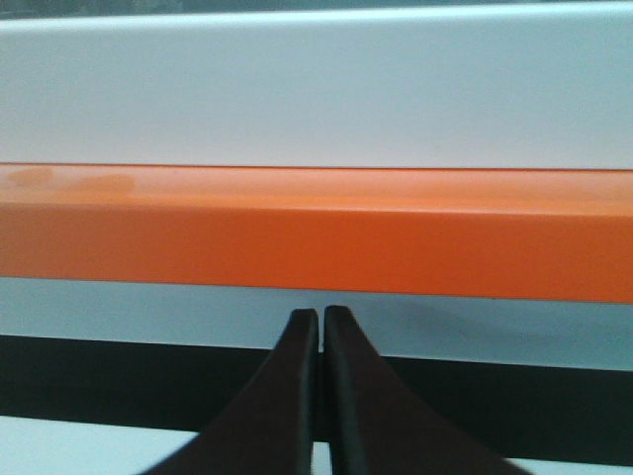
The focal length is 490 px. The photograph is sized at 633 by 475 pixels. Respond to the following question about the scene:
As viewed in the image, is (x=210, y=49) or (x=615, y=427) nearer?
(x=210, y=49)

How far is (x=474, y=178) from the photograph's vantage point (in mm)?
121

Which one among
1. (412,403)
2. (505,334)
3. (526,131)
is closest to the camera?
(412,403)

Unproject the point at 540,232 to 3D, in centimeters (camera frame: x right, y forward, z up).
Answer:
(4.8, 10.6, -0.2)

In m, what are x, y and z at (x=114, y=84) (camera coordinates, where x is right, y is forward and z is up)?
(-0.051, 0.125, 0.035)

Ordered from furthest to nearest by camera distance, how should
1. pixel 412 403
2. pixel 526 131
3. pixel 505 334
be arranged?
pixel 505 334, pixel 526 131, pixel 412 403

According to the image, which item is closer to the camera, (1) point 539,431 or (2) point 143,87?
(2) point 143,87

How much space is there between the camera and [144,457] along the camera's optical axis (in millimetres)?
189

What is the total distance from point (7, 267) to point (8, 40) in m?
0.058

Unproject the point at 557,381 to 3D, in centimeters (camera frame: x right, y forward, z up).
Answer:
(8.0, 16.4, -5.3)

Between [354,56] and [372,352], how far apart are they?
68mm

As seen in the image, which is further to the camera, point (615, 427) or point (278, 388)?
point (615, 427)

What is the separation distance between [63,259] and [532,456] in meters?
0.169

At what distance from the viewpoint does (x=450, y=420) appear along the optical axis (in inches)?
6.96

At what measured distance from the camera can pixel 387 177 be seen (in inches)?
4.88

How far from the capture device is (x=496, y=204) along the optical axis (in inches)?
4.32

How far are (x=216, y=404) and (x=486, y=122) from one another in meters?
0.146

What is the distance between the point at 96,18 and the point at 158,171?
0.040 metres

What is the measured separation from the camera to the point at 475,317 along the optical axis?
0.155 meters

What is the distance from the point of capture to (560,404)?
0.548ft

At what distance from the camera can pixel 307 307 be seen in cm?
14.8

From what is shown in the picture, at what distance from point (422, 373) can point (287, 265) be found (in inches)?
3.08

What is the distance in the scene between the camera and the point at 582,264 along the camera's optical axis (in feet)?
0.349
